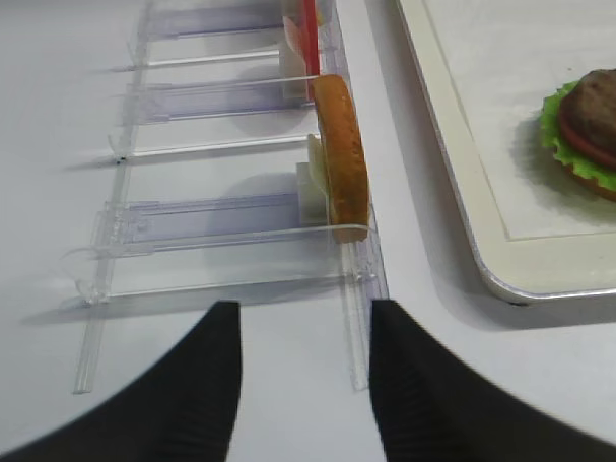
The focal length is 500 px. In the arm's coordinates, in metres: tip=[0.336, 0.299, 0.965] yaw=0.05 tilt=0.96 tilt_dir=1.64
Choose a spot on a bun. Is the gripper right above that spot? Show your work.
Bun: pixel (340, 152)
Spot straight below the gripper: (313, 459)
Offset right in the picture ≈ 0.019 m
Offset up in the picture ≈ 0.140 m
Picture right, in the arm's axes = (cos(yaw), sin(yaw)) = (cos(0.05), sin(0.05)) = (0.999, 0.050)
Picture up, in the arm's axes = (-sin(yaw), cos(yaw)) = (-0.050, 0.999)
Move = offset right × picture right + offset up × picture up = 0.019 × (0.999, 0.050) + 0.140 × (-0.050, 0.999) = (0.012, 0.141) m
New position = tip + move = (0.336, 0.299) + (0.012, 0.141) = (0.348, 0.440) m
Length of the move = √(0.012² + 0.141²) = 0.142 m
Lined up (within 0.02 m)? 0.142 ≥ 0.02, so no
